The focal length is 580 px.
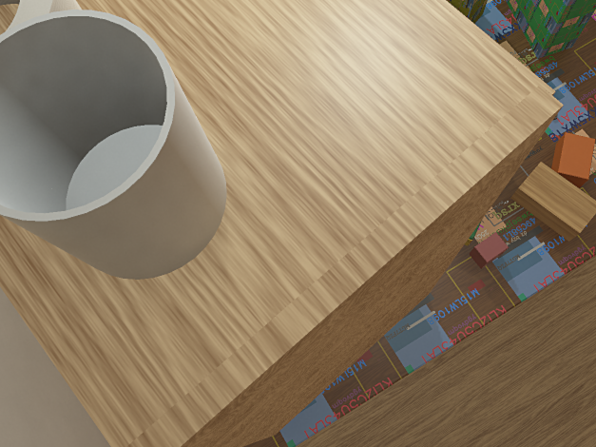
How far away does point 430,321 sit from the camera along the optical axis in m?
0.815

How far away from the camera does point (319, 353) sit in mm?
394

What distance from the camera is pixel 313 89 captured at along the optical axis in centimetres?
32.5

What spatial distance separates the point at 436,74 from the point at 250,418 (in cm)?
25.5

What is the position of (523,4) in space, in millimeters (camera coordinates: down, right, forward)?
(-346, 356, 912)

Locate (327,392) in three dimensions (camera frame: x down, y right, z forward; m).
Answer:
(0.232, 0.040, 0.798)

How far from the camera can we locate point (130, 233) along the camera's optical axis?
237 mm

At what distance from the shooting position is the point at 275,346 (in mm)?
283

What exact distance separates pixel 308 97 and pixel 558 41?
0.725 meters

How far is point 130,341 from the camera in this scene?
0.290 m

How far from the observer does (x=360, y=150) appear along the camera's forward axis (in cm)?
31.1

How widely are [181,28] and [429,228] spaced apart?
0.611 feet

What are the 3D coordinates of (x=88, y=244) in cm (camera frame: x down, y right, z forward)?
(0.9, -8.5, 23.7)

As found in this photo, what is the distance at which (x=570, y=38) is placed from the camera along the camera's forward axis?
0.896 metres

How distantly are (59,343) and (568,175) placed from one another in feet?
2.439

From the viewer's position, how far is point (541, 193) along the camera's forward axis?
0.816m
